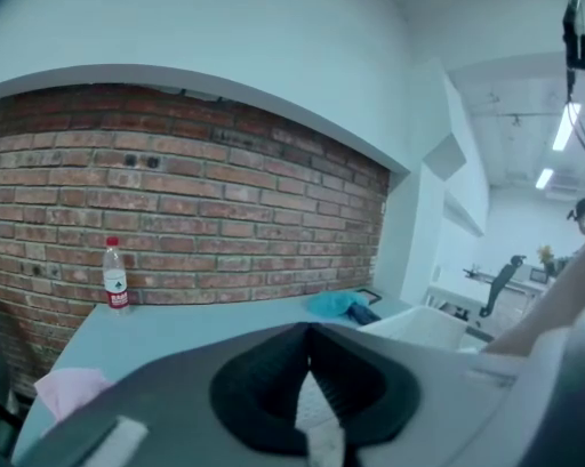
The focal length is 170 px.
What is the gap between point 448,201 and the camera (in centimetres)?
129.9

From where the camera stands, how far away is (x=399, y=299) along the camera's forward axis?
2.451 ft

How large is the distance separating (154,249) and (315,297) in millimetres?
589

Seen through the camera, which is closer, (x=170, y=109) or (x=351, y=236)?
(x=170, y=109)

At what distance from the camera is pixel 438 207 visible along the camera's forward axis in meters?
0.876

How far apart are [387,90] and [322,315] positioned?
3.459 ft

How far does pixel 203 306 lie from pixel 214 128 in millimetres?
583

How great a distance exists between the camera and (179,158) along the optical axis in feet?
1.477

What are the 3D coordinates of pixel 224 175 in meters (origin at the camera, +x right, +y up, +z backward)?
(-0.217, 0.185, -0.520)

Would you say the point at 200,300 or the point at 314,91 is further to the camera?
the point at 200,300

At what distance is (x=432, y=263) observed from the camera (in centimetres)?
93.1

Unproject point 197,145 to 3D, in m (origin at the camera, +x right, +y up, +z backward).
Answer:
(-0.294, 0.269, -0.466)

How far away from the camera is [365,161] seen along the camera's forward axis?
788 mm

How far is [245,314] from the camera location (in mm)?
531

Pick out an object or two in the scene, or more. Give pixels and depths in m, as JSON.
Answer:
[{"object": "brick wall", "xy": [167, 193], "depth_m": 0.450}]

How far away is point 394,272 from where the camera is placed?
0.836m

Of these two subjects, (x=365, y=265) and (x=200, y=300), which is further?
(x=365, y=265)

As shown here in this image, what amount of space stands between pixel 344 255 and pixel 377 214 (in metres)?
0.318
